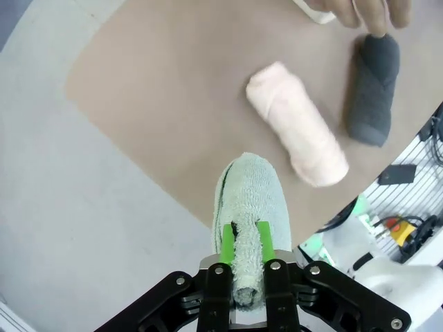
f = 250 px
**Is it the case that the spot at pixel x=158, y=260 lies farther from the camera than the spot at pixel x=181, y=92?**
yes

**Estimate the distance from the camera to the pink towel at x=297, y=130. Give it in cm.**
around 36.0 cm

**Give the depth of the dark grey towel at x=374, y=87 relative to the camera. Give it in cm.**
around 34.6 cm

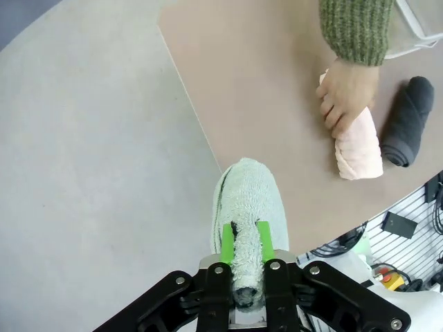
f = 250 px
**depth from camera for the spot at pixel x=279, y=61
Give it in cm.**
around 45.2 cm

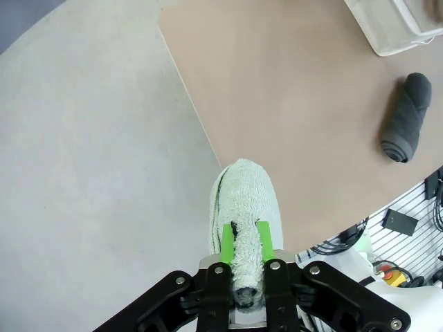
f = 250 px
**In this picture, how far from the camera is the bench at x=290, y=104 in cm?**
around 46.8 cm

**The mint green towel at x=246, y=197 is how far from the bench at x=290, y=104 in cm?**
around 35.3 cm

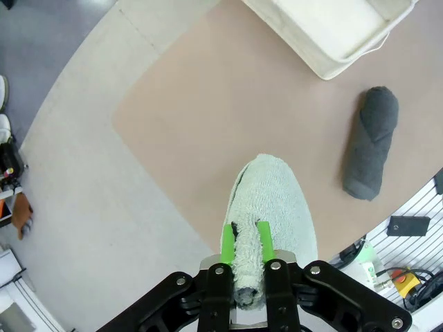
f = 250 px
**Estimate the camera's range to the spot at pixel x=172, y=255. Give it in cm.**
around 165.4 cm

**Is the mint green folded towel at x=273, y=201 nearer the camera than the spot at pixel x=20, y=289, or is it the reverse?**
the mint green folded towel at x=273, y=201

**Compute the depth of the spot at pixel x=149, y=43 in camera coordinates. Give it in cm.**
around 138.2 cm

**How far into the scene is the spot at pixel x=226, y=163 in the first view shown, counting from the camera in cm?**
around 45.8 cm

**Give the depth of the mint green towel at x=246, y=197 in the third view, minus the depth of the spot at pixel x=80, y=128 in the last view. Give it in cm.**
-146.2 cm

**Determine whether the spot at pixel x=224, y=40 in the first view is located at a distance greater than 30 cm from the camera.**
yes

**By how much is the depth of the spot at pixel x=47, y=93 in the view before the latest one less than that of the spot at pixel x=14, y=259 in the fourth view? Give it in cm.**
100.2 cm

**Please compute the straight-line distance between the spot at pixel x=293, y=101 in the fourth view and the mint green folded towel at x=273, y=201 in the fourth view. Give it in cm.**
around 34.7 cm

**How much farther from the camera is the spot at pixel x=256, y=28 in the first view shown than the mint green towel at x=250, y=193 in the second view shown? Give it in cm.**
20.1 cm

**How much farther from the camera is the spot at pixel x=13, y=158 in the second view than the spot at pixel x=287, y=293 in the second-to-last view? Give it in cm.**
126.0 cm

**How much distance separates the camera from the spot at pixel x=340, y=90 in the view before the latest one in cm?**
around 46.4 cm

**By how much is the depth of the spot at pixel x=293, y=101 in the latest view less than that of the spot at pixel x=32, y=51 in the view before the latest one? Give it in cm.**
81.1 cm

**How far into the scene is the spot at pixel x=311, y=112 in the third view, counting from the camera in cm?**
around 46.9 cm

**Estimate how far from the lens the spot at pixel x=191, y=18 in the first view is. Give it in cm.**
around 37.0 cm

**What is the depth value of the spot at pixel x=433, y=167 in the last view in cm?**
around 41.9 cm

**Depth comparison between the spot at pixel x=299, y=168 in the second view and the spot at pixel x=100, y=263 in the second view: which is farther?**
the spot at pixel x=100, y=263 in the second view

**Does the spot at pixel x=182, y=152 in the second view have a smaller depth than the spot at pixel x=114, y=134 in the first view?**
no

